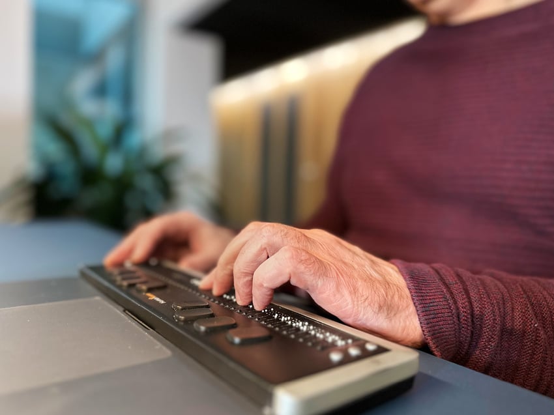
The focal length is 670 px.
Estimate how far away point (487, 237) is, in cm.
68.1
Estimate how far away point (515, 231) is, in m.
0.659
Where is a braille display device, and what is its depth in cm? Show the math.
Location: (261, 343)
Opposite edges: (81, 272), (399, 392)
Size in pixels = √((399 - 81)² + (392 - 272)²) = 340 px
Physical size ≈ 21.0 cm
Distance = focal length · physical size / size in pixels = 670 · 21.0 / 340 = 41.4 cm
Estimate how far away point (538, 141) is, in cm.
64.2
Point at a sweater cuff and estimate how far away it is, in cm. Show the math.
Location: (432, 307)
Opposite edges: (414, 263), (453, 357)
Size in pixels = √((453 - 414)² + (357 - 263)²) = 102 px
Physical size ≈ 7.0 cm
Distance = focal length · physical size / size in pixels = 670 · 7.0 / 102 = 46.0 cm
